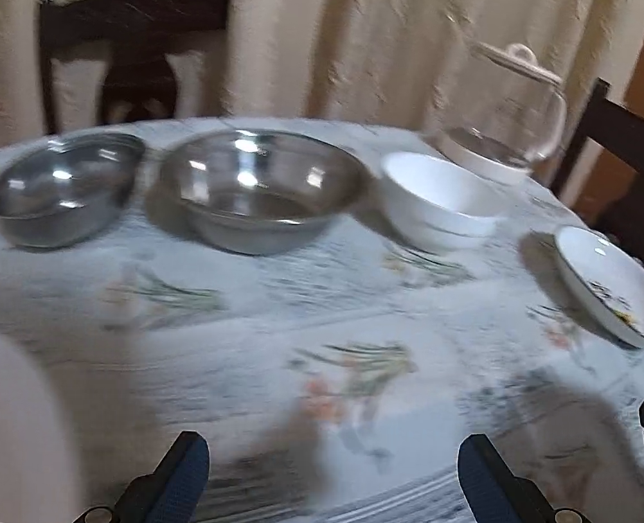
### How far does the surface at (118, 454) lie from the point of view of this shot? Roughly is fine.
15cm

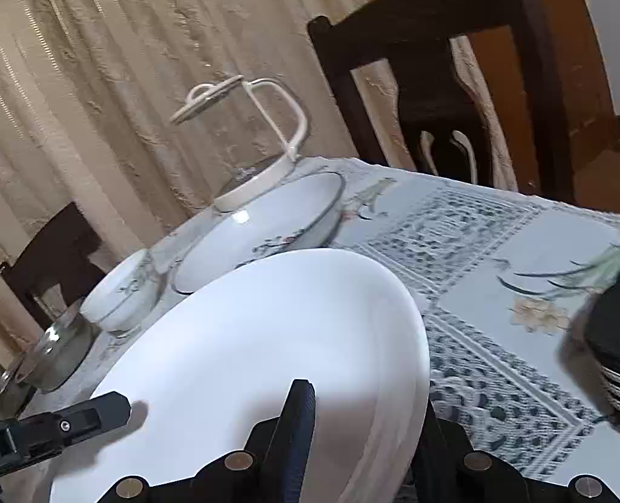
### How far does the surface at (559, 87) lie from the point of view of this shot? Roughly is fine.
31cm

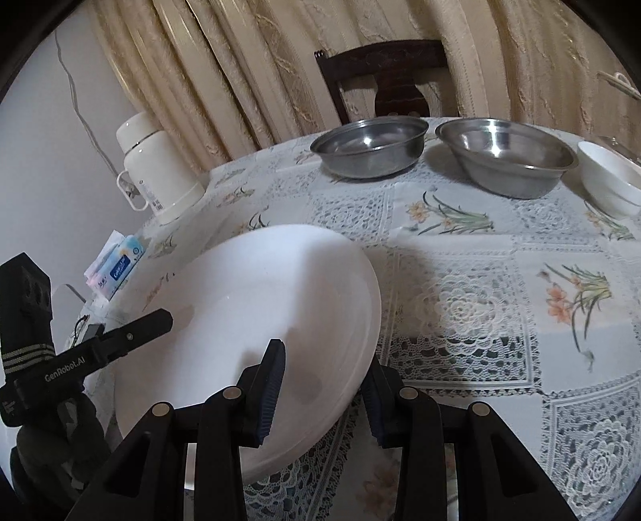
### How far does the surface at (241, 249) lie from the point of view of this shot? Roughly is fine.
21cm

